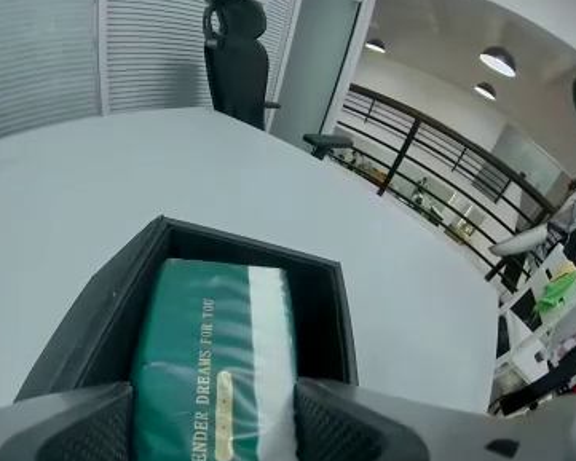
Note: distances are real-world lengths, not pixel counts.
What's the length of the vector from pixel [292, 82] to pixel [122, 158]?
194.7 centimeters
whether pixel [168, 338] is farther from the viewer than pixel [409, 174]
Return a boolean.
false
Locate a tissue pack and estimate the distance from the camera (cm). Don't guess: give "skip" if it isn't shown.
[208, 324], 8.8 centimeters
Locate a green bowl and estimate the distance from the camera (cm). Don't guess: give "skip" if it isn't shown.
skip
